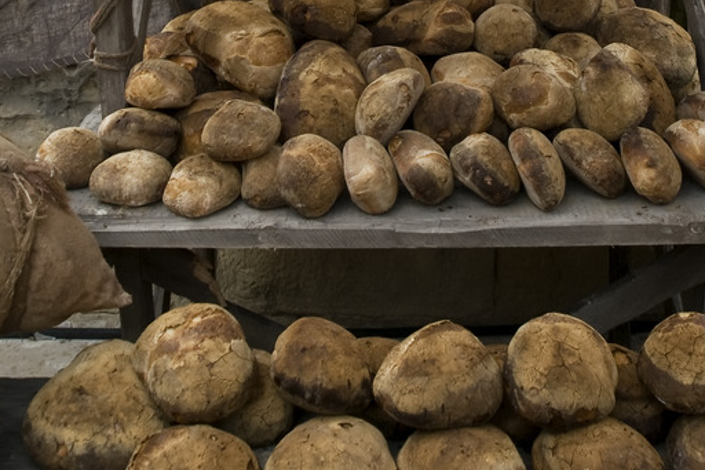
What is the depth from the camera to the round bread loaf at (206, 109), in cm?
282.4
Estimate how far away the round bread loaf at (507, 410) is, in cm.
191.4
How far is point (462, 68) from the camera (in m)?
2.91
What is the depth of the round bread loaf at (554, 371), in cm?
175.0
